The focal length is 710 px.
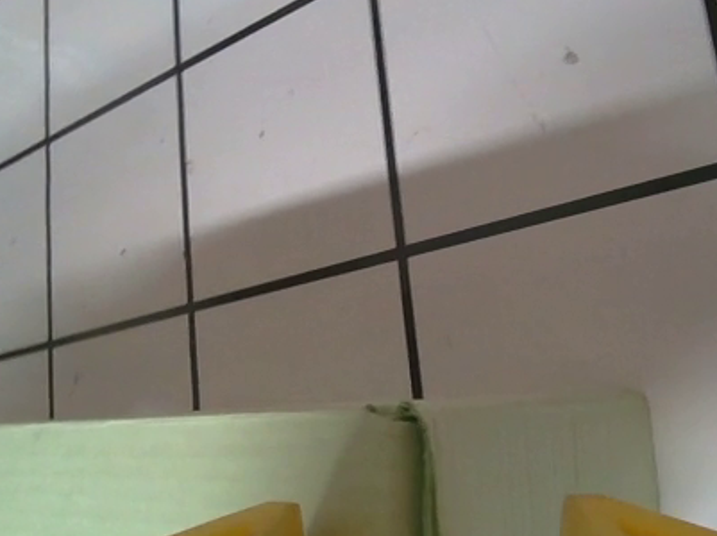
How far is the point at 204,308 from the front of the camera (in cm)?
27.3

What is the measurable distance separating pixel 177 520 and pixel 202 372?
160mm

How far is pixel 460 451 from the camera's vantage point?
3.96 inches

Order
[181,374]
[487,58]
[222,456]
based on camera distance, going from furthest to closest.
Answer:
[181,374] → [487,58] → [222,456]

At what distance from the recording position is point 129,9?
1.068ft

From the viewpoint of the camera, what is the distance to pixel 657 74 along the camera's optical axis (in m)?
0.17

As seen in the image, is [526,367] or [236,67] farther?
[236,67]

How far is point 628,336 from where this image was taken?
0.566ft

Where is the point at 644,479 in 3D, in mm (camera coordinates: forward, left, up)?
(158, -66, -49)

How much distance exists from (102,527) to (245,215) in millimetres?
154

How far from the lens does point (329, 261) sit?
0.776ft

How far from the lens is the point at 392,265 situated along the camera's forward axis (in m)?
0.22

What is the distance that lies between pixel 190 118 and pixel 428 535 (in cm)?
23.3

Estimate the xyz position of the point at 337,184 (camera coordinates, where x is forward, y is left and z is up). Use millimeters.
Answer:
(238, 7, 28)

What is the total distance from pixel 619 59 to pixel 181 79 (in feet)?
0.60

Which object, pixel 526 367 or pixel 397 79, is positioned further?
pixel 397 79

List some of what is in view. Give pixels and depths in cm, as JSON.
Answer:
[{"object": "box", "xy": [131, 485], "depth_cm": 12.2}]

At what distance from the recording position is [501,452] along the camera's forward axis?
0.11 meters
